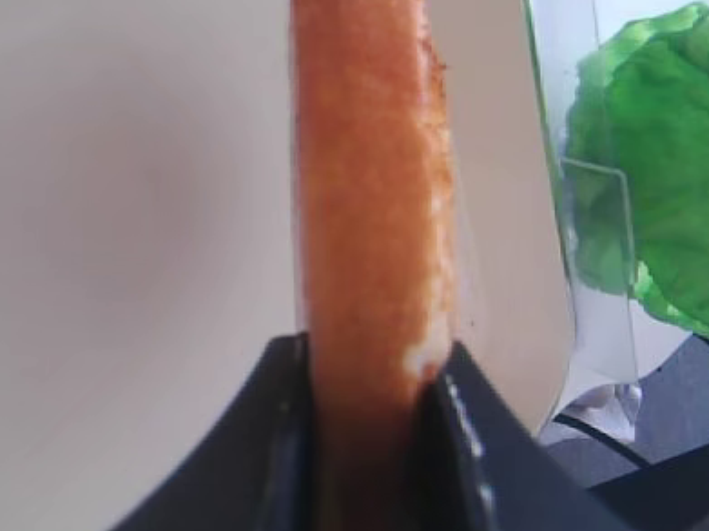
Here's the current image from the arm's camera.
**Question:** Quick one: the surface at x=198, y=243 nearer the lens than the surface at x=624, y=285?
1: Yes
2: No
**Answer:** 1

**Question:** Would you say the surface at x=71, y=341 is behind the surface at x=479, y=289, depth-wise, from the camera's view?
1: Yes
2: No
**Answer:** 2

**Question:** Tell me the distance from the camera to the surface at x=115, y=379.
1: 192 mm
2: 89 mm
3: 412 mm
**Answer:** 1

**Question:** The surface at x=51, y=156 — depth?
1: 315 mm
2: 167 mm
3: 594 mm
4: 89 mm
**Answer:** 2

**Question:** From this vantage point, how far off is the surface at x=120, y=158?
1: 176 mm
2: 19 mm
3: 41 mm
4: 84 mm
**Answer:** 1

